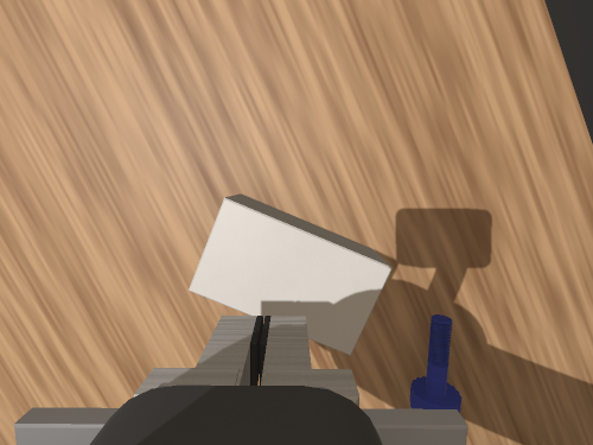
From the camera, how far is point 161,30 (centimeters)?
roughly 18.2 cm
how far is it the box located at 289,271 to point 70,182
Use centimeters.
roughly 15.1 cm
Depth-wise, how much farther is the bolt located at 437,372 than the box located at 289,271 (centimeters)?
roughly 3.4 cm
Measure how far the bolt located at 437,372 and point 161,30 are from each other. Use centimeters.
roughly 25.8 cm
